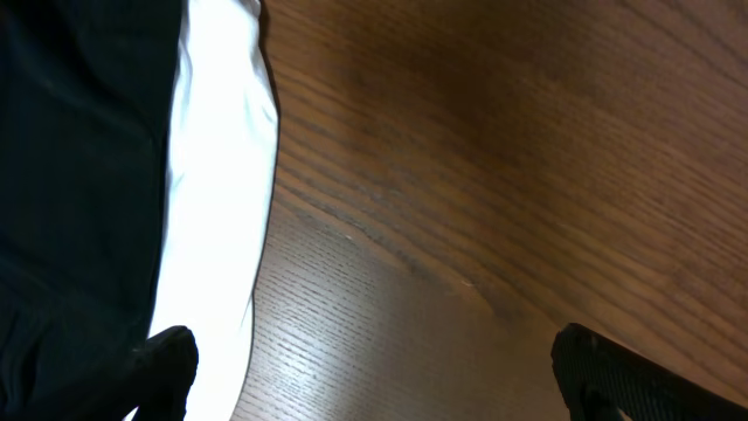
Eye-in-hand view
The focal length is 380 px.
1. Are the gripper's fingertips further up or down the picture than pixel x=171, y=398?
In the picture, the gripper's fingertips appear further up.
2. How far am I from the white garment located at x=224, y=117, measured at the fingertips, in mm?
Looks like 175 mm.
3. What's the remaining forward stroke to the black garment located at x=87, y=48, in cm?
15.0 cm or so.
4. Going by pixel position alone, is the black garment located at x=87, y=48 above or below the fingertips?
The black garment located at x=87, y=48 appears above the fingertips in the photo.
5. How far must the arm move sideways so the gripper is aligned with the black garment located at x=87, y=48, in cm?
Around 15.6 cm left.
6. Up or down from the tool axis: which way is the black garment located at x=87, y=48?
Shift up.
